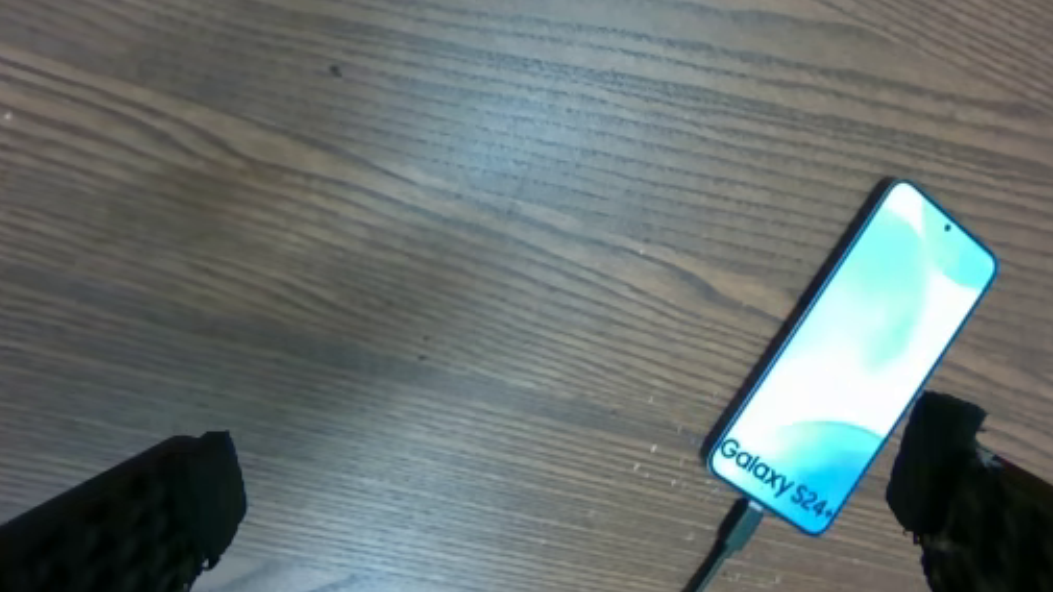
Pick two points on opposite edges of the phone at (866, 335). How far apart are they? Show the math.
Physical span ~ 15.5 cm
Edge pixels: (757, 499), (948, 213)
Span in the image = sqrt((948 - 757)**2 + (499 - 213)**2) = 344 px
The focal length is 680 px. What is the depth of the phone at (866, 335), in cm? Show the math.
Distance = focal length * physical span / span in the image = 680 * 15.5 / 344 = 30.6 cm
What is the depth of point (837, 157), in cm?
29.8
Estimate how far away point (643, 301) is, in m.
0.285
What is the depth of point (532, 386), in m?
0.278
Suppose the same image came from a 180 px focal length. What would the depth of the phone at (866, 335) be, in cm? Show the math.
Distance = focal length * physical span / span in the image = 180 * 15.5 / 344 = 8.1 cm
